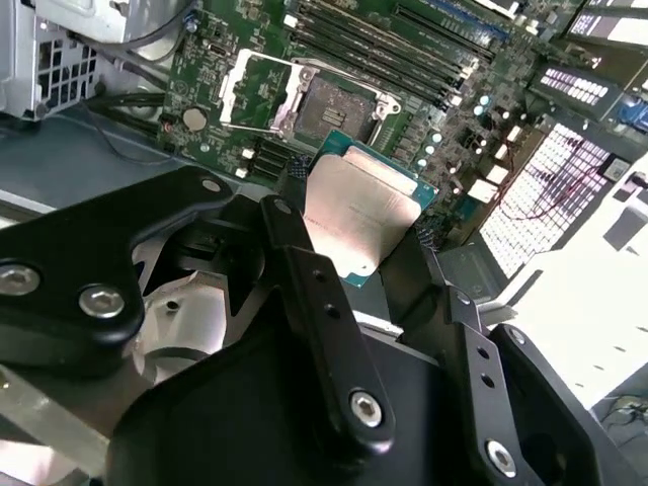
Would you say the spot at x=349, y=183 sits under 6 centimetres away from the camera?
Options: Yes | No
No

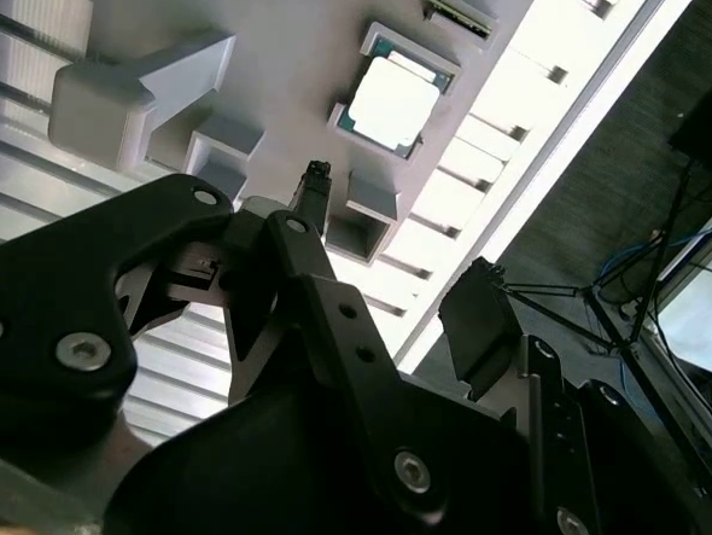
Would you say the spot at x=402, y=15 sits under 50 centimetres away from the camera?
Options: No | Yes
Yes

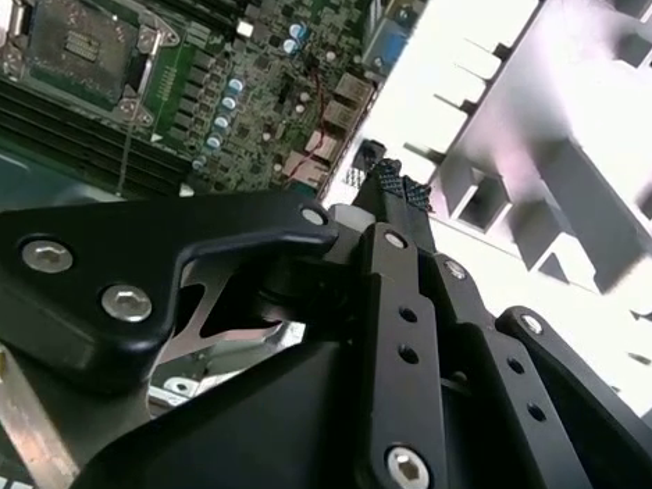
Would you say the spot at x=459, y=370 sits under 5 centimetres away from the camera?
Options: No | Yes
No

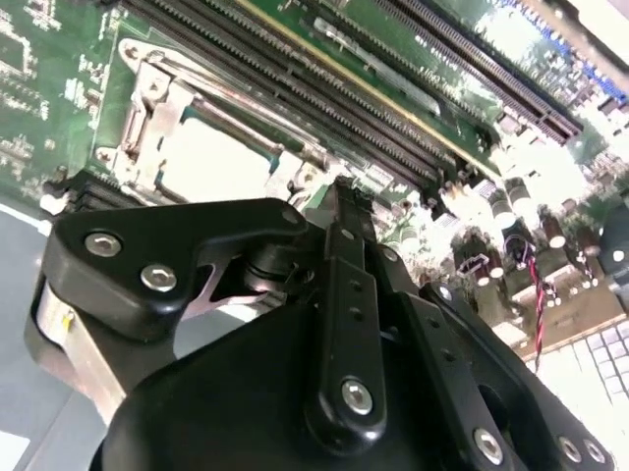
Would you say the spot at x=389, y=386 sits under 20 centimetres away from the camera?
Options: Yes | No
Yes

